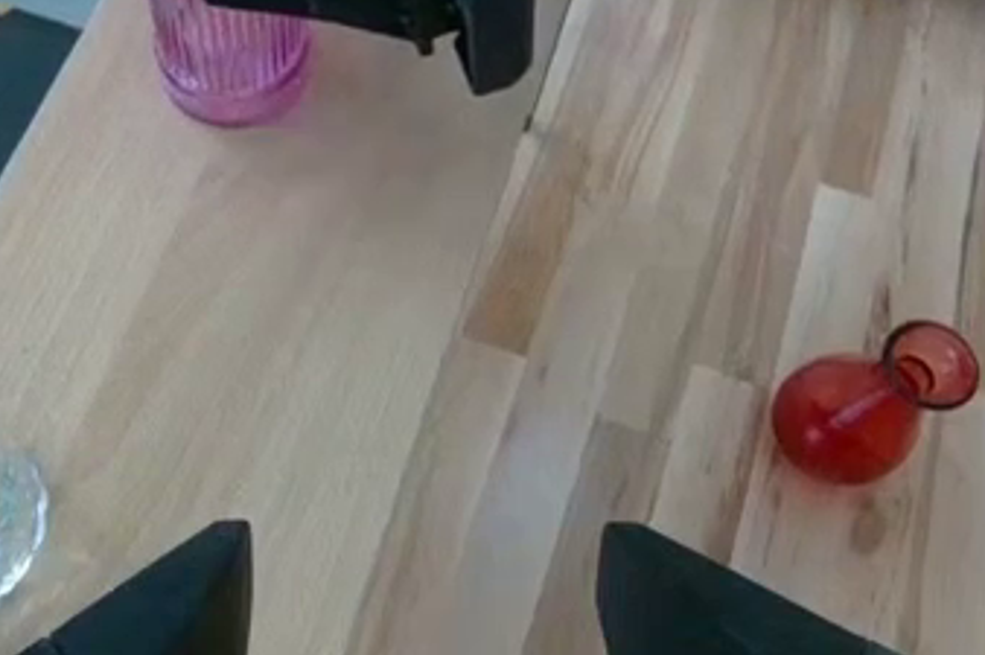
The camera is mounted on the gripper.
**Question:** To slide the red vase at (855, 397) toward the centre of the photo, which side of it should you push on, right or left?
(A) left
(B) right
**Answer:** (B) right

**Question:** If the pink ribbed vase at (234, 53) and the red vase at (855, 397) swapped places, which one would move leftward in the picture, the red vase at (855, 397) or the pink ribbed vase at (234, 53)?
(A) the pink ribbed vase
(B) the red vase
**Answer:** (B) the red vase

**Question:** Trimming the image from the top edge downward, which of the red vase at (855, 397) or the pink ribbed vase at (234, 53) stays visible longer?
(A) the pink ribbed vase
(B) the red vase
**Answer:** (B) the red vase

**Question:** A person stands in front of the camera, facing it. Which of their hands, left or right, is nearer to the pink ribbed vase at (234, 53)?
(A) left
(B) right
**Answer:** (B) right

